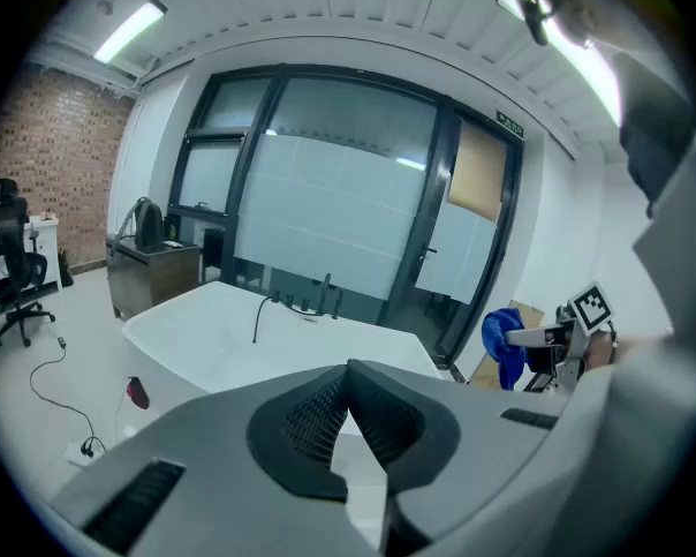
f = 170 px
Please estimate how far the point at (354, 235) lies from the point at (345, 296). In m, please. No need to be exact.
It's about 0.6 m.
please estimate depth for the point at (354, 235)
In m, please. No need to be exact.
1.5 m from the camera.
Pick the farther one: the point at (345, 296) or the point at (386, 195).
The point at (345, 296).
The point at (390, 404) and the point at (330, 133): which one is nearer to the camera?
The point at (390, 404).
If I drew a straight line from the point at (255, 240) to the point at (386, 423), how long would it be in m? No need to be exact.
Straight line: 1.6 m.
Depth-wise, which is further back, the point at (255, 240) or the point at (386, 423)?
The point at (255, 240) is more distant.
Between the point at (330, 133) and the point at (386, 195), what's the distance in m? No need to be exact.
I'd say 0.7 m.
